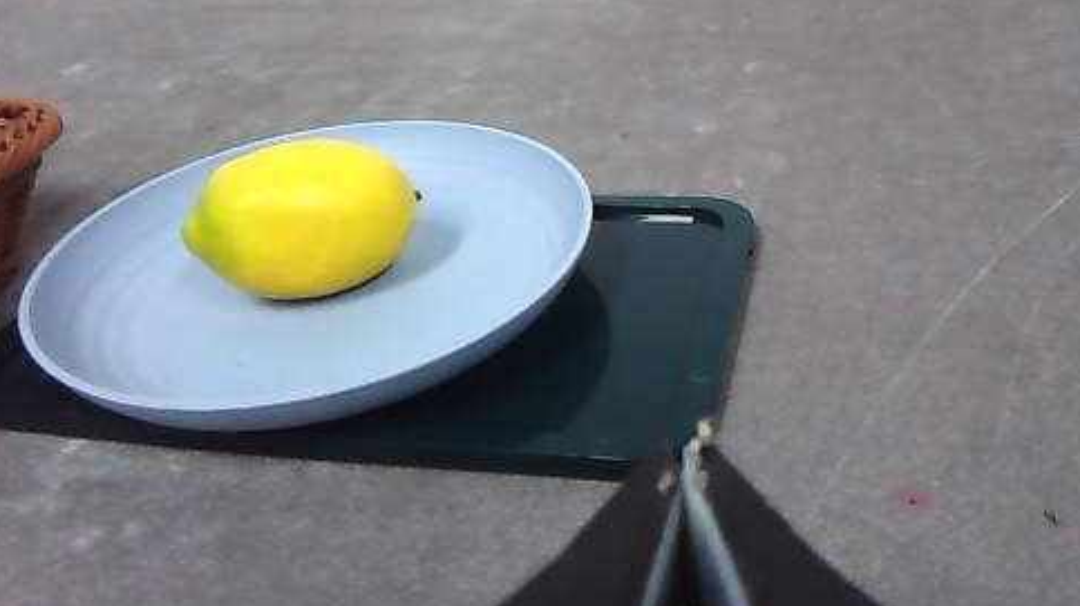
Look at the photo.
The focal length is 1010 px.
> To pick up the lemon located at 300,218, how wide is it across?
5.4 centimetres
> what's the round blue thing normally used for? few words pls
serving or holding food
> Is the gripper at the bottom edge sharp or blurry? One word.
Blurry
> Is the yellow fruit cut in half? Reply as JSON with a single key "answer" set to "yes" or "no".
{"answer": "no"}
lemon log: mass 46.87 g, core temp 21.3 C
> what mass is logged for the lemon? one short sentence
The lemon's logged mass is 46.87 g.
